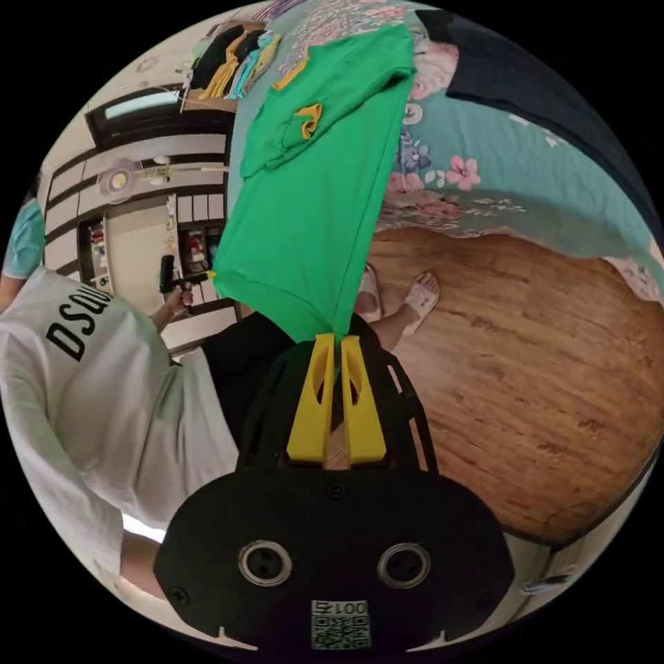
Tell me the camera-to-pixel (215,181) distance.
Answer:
Approximately 1.815 m
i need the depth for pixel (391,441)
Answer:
Approximately 0.062 m
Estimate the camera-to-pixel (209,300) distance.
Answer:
Approximately 2.428 m
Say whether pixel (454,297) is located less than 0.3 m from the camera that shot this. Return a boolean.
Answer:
False
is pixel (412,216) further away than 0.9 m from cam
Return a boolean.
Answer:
False
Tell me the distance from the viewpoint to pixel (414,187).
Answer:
Approximately 0.200 m
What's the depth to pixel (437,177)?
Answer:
Approximately 0.168 m
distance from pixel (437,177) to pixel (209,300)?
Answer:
Approximately 2.985 m
